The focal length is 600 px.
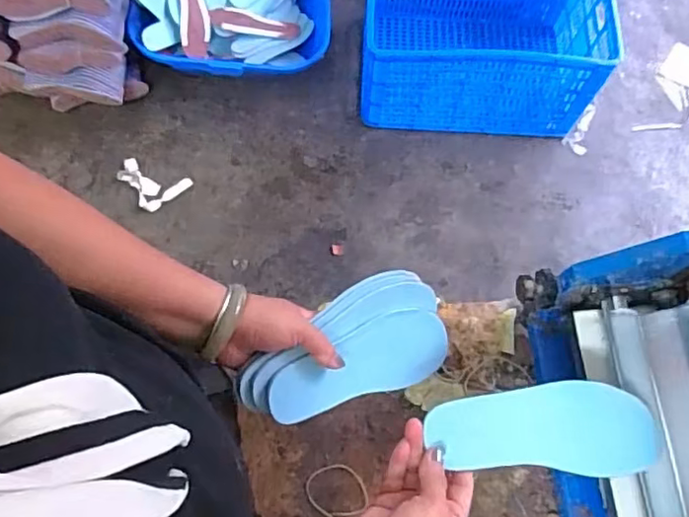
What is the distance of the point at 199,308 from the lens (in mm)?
483

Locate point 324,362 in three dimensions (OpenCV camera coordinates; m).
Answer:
(-0.019, 0.092, 0.532)

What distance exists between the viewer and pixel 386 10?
1.744 metres

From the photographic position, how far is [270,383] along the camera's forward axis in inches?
20.49

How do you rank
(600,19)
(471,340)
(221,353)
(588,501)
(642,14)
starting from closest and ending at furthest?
(221,353), (588,501), (471,340), (600,19), (642,14)

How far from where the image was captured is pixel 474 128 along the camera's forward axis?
162.3 cm

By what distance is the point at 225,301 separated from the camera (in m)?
0.498

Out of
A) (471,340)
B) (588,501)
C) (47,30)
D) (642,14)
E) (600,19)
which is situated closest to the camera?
(588,501)

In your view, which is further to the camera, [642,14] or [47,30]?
[642,14]

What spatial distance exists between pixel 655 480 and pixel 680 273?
0.202m

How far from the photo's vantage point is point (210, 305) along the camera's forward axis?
1.602ft

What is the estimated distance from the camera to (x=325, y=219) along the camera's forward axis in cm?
154.6

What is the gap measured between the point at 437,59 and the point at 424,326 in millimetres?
911

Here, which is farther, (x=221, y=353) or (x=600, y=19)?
(x=600, y=19)

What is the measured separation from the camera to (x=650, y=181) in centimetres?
161.7

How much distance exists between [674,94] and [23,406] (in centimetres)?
191.0

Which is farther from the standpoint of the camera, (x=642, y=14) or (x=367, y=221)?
(x=642, y=14)

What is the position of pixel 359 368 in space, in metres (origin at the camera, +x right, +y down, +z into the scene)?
(0.014, 0.107, 0.583)

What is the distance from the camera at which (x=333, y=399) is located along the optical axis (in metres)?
0.564

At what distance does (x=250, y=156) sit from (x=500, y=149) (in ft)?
2.229

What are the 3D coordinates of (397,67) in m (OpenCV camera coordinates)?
(0.122, -0.445, 1.399)

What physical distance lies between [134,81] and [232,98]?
10.16 inches

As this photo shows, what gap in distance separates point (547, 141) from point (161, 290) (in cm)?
140.7
